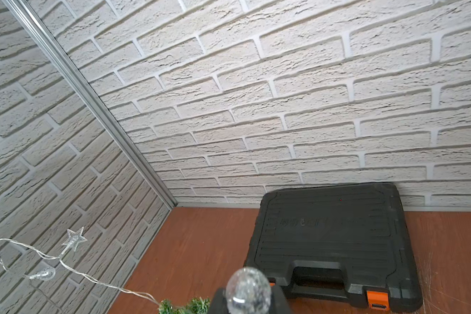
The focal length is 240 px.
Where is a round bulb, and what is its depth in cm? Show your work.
Pixel: (248, 293)
Endpoints: (225, 292), (270, 298)
Apparent span = sqrt((270 - 225)^2 + (298 - 292)^2) = 45 px
Actual span ≈ 1.8 cm
Depth = focal length * actual span / apparent span = 240 * 1.8 / 45 = 9.6 cm
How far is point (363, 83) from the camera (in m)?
0.473
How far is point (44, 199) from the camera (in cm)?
68.7
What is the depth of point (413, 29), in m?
0.397
